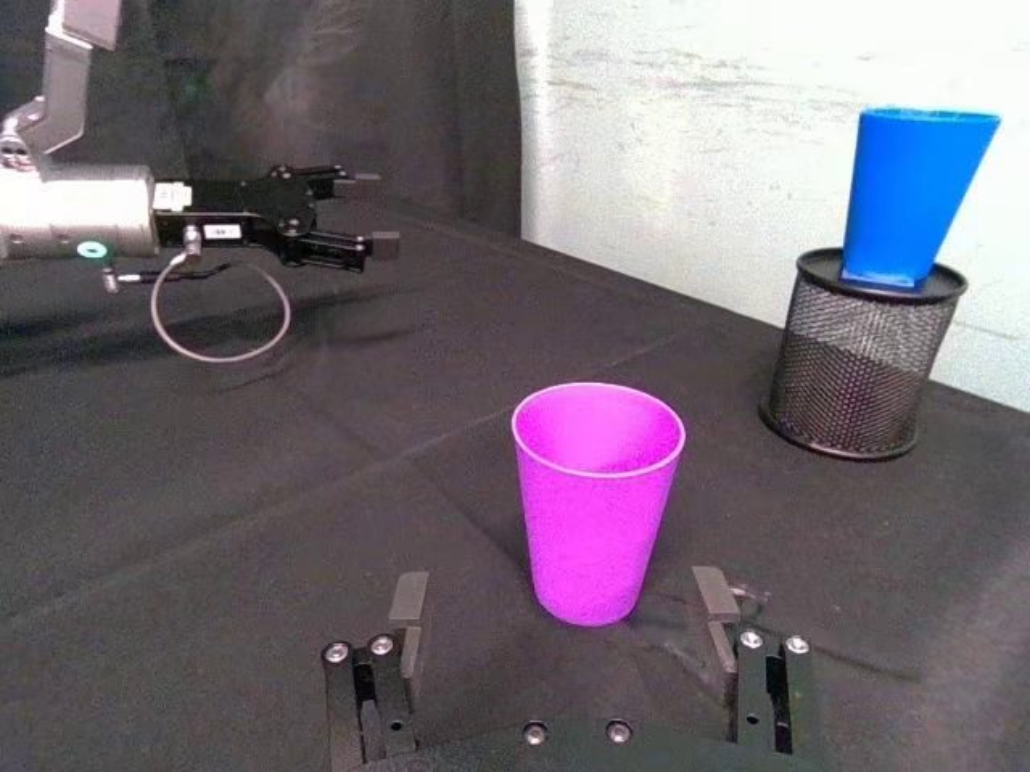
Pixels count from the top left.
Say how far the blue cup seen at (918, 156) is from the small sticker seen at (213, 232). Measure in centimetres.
39.8 centimetres

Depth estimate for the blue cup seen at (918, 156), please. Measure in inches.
11.9 inches

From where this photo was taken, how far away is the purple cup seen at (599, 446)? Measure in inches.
10.6 inches

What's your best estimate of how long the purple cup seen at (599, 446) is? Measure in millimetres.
96 millimetres

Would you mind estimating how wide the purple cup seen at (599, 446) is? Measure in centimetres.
5.1 centimetres

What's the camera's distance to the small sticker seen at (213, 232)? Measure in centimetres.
40.0 centimetres

